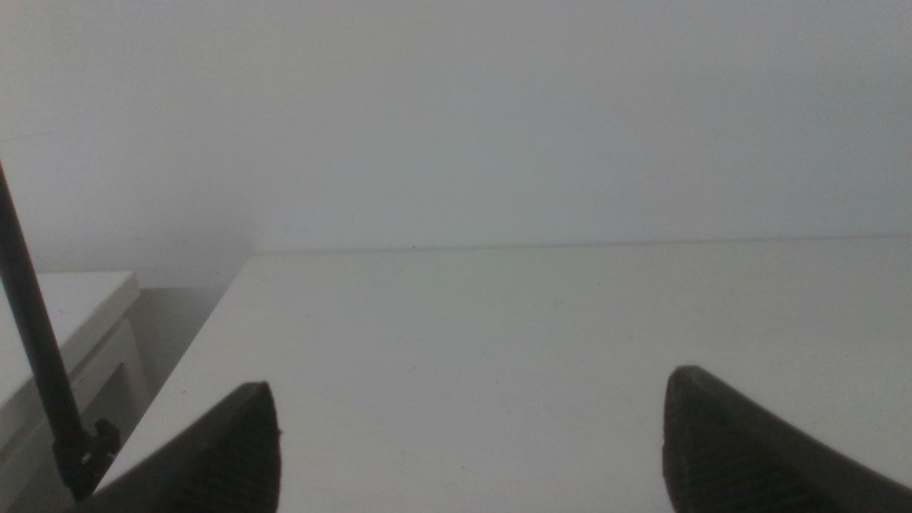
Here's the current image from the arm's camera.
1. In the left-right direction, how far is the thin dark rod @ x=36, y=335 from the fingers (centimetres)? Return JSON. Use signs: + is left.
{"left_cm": 28}
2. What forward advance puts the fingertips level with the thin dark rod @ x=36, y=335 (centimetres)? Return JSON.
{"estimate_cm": 29}
